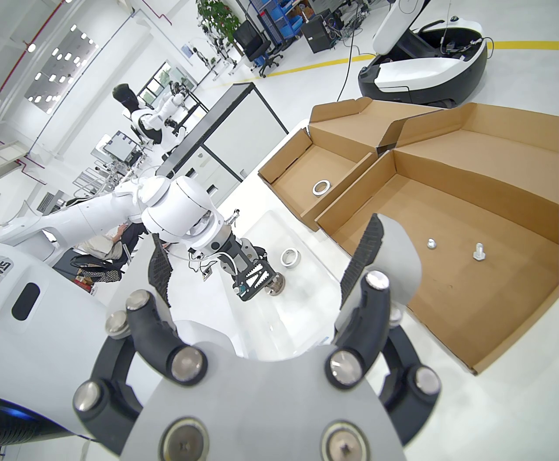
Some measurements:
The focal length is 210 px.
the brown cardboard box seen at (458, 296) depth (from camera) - 282 mm.
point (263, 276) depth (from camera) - 403 mm.
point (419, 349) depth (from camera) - 281 mm.
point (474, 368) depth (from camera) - 226 mm.
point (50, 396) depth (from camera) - 274 mm.
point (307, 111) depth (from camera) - 2432 mm.
